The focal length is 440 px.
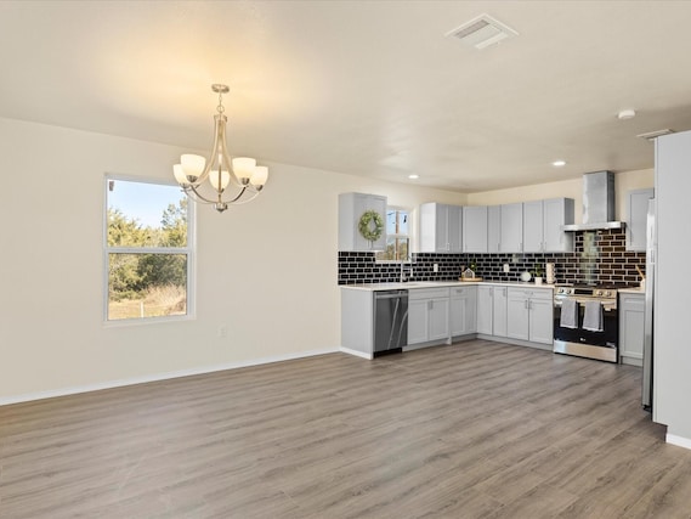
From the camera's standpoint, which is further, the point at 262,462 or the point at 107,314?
the point at 107,314

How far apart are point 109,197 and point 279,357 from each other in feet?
8.51

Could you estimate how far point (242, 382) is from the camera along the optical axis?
4.55 meters

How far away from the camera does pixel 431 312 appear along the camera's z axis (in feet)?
20.5

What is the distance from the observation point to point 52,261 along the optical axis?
4120 millimetres

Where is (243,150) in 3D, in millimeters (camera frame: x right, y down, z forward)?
(-1109, -1194, 4866)

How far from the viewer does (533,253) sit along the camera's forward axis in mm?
6837

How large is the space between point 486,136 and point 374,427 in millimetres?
2836

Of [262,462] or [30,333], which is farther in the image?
[30,333]

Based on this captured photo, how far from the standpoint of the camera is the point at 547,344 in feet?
19.7

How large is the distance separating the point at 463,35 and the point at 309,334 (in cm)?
422

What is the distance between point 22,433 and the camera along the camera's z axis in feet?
10.7

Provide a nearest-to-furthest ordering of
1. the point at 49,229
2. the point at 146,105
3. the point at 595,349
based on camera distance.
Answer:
1. the point at 146,105
2. the point at 49,229
3. the point at 595,349

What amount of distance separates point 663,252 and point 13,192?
17.2 ft

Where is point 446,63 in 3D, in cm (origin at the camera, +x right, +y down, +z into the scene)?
(61, -118, 264)

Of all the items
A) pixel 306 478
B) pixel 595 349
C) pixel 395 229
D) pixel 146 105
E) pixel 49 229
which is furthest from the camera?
pixel 395 229

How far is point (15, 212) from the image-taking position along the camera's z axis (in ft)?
13.0

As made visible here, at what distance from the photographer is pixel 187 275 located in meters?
4.92

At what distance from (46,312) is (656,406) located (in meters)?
5.04

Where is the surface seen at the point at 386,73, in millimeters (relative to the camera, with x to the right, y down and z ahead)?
(265, -1181, 2797)

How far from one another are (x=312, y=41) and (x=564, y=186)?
209 inches

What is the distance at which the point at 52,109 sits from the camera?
12.0ft

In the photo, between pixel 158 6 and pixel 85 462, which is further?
pixel 85 462
